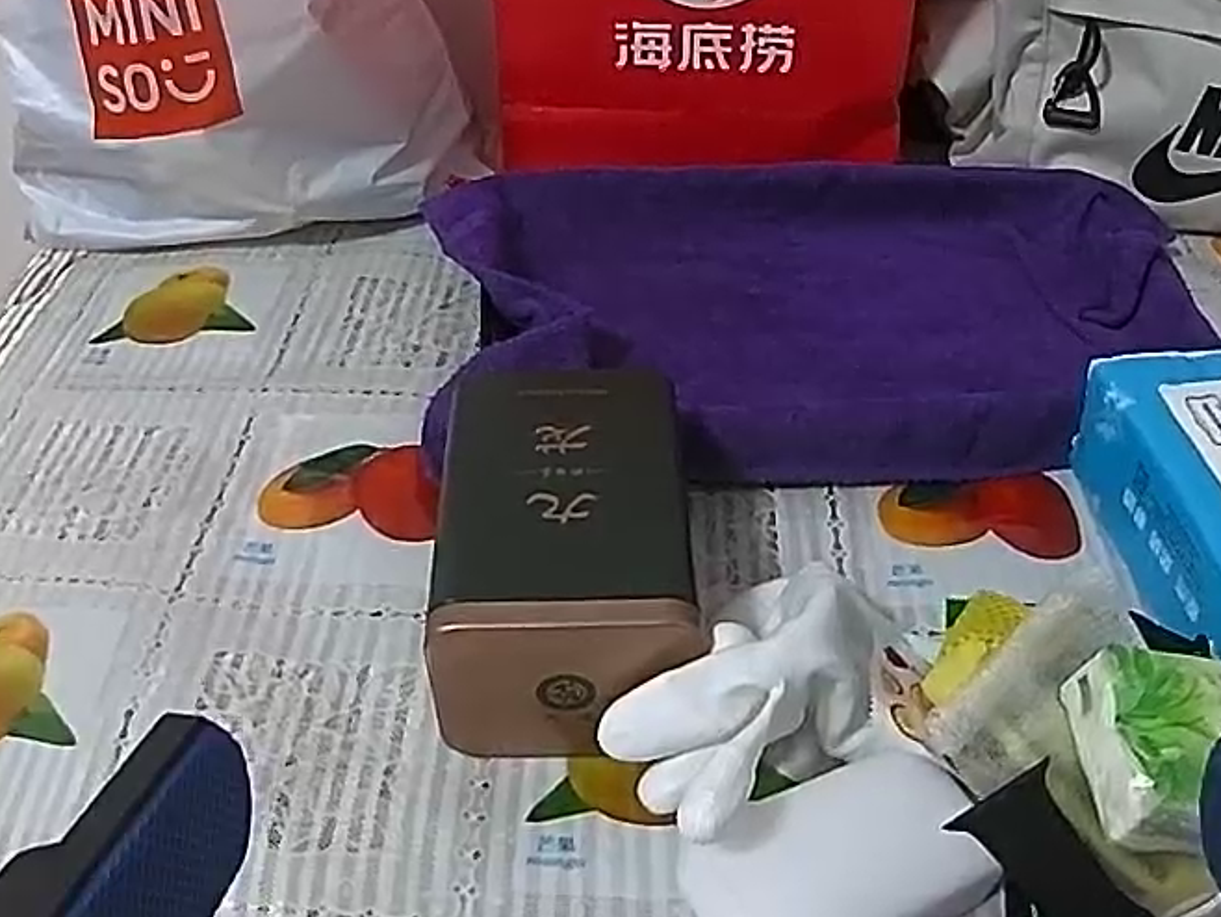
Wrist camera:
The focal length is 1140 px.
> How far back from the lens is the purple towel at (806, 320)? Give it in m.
0.543
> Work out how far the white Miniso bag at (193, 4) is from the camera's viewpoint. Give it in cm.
46.4
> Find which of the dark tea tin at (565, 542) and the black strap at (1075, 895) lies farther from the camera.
dark tea tin
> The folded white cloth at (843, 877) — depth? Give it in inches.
11.2
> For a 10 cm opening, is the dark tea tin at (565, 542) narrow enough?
yes
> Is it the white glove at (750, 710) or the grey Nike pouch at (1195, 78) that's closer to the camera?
white glove
